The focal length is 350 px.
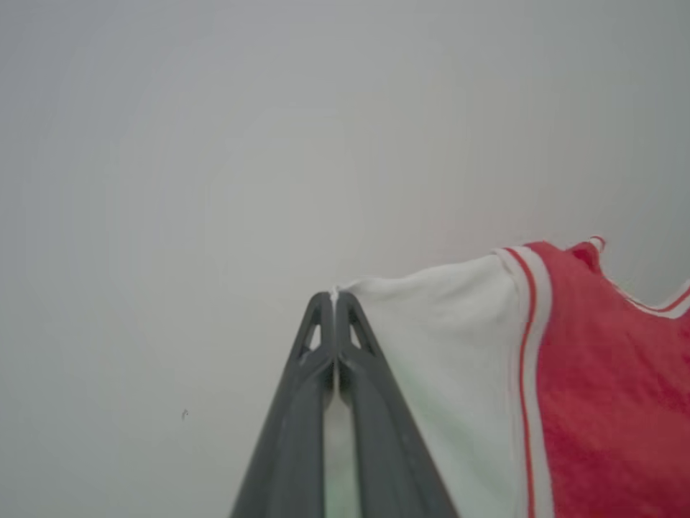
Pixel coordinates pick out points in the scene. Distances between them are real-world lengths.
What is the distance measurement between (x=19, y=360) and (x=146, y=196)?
0.153m

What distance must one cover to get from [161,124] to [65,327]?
16.8 centimetres

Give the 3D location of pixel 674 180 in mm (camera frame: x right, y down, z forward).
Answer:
(285, -67, 298)

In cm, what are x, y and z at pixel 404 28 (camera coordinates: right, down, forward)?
(4.8, -18.6, 27.5)

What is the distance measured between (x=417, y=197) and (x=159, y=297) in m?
0.211

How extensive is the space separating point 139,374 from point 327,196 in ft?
0.636

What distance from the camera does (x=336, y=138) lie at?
271 mm

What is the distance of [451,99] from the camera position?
0.278 m

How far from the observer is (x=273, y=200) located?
0.267 meters

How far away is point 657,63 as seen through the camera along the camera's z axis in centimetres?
29.5

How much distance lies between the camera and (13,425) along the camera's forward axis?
245mm

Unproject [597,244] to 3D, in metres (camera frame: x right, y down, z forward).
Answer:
(0.207, -0.012, 0.289)

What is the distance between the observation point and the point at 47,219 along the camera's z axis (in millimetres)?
248

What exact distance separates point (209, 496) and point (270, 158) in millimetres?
264

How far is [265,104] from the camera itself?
266 millimetres

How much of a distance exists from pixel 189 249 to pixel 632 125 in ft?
1.242

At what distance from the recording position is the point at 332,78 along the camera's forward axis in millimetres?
271

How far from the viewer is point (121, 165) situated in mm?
255
